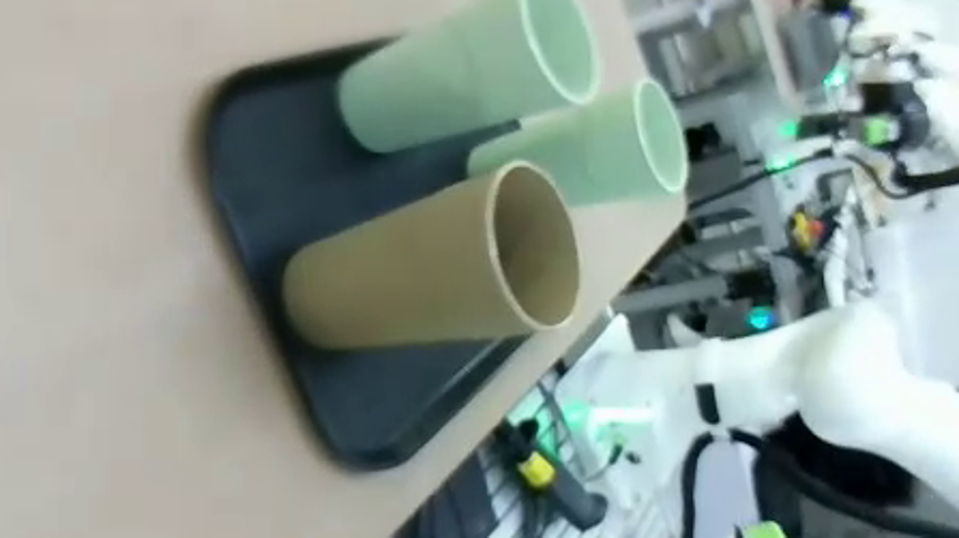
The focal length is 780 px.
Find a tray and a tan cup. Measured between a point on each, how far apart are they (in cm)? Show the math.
Tray: pixel (294, 181), depth ≈ 47.2 cm
Tan cup: pixel (470, 264), depth ≈ 35.6 cm
Gap in the image plane ≈ 12.3 cm
Depth gap = 47.2 - 35.6 = 11.6 cm
Total distance = sqrt(gap in the image plane^2 + depth gap^2) = sqrt(12.3^2 + 11.6^2) = 16.9 cm
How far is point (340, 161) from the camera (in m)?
0.508
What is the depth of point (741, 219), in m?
2.384
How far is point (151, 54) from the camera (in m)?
0.398
